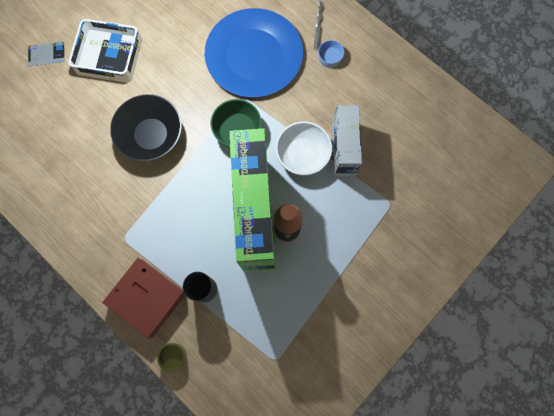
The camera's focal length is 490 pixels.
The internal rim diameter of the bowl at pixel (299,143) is 11.4 centimetres.
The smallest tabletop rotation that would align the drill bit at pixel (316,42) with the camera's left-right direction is 84 degrees.
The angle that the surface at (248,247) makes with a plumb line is 90 degrees.
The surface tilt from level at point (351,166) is 88 degrees.
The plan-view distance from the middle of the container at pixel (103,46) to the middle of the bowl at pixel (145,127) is 22.9 centimetres.
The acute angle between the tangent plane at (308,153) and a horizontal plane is 0 degrees.
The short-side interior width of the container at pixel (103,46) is 11.3 centimetres.
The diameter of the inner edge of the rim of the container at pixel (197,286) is 5.4 centimetres.
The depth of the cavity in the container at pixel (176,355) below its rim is 2.2 centimetres.
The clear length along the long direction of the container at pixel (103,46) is 12.7 centimetres.
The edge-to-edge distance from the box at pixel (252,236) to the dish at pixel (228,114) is 2.3 centimetres.
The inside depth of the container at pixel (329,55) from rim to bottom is 2.3 centimetres.
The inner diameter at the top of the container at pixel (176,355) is 4.8 centimetres.
